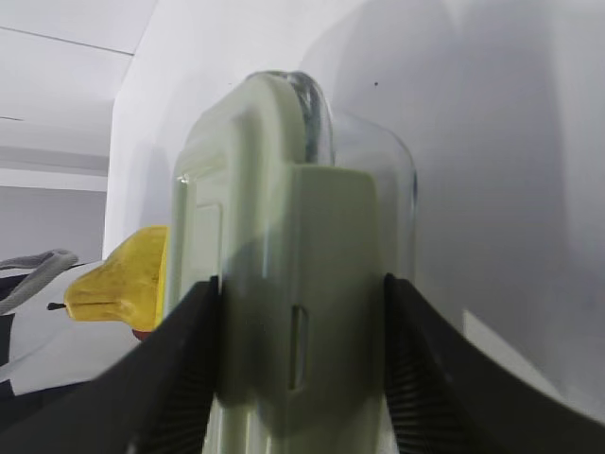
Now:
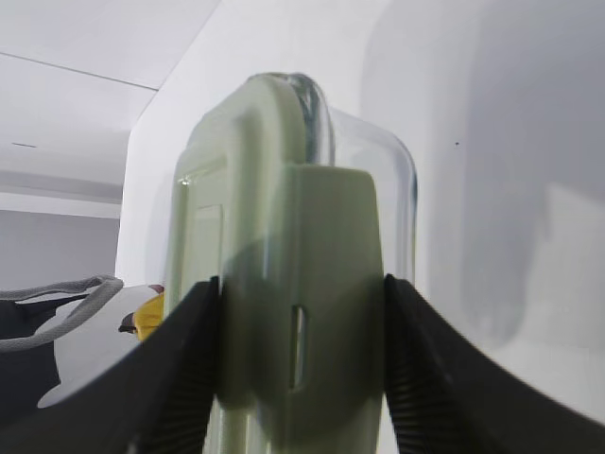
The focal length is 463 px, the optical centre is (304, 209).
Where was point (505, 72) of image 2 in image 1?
out of view
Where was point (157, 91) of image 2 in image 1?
[133, 55]
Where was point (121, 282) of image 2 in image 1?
[74, 256]
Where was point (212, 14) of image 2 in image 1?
out of view
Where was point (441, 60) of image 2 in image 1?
out of view
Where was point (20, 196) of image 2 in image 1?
[18, 171]
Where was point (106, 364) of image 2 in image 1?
[57, 343]
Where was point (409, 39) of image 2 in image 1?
out of view
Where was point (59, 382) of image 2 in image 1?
[8, 360]
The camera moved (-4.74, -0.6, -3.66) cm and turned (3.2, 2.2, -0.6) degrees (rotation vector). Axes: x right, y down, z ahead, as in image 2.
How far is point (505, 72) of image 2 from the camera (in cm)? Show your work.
Same point in image 1: out of view, so can't triangulate
Depth by eye ≈ 19.3 cm
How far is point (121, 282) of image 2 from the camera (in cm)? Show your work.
Same point in image 1: (74, 256)
Lens distortion: small
Corrected for the turn = (74, 256) rotated by (-3.2, -2.2, 0.6) degrees = (49, 281)
Disparity in x = 49 - 121 = -72 px
Pixels from centre = 49 - 304 = -255 px
Depth = (focal length * move right - pixels from centre * move ahead) / disparity = (463 * (-4.74) - (-255) * (-3.66)) / (-72) = (-2194.62 - 933.3) / (-72) = -3127.92 / (-72) = 43.4 cm
